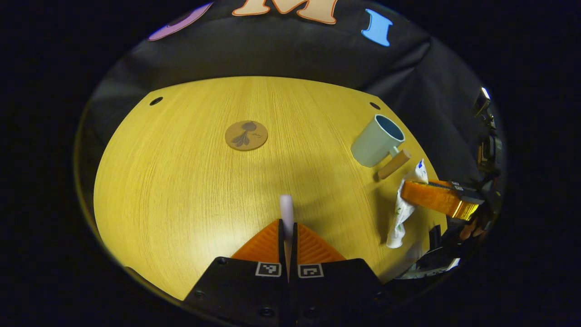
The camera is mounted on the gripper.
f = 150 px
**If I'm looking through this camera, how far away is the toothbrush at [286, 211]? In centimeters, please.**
14.1 cm.

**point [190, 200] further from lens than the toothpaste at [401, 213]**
Yes.

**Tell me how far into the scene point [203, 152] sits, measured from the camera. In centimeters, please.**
23.9 cm.

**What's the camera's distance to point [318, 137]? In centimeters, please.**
32.4 cm.

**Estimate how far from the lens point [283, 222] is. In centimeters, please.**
14.0 cm.

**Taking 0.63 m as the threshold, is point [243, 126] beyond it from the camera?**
No.

